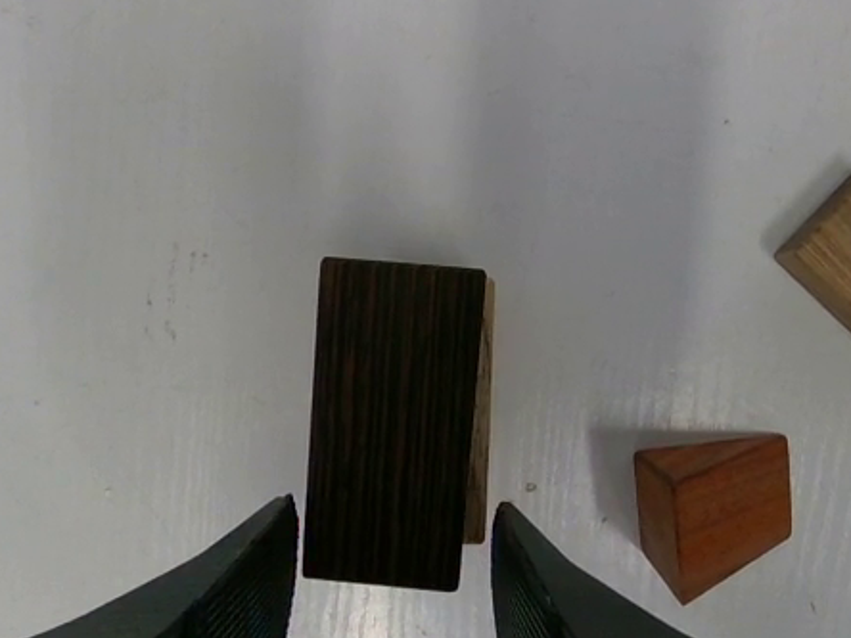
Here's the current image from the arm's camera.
1. Reading this image like a line of Arabic text, which would you reach first, the dark block at (395,374) or the reddish-brown wooden block at (712,499)?
the reddish-brown wooden block
2. Looking from the bottom of the picture upward, is the reddish-brown wooden block at (712,499) seen earlier than the dark block at (395,374)?
yes
3. To move the reddish-brown wooden block at (712,499) to the centre of the picture, should it be slid right or left?
left
4. Taking image rows numbered from the bottom, is the row of the reddish-brown wooden block at (712,499) minus the row of the dark block at (395,374) negative or positive?
negative
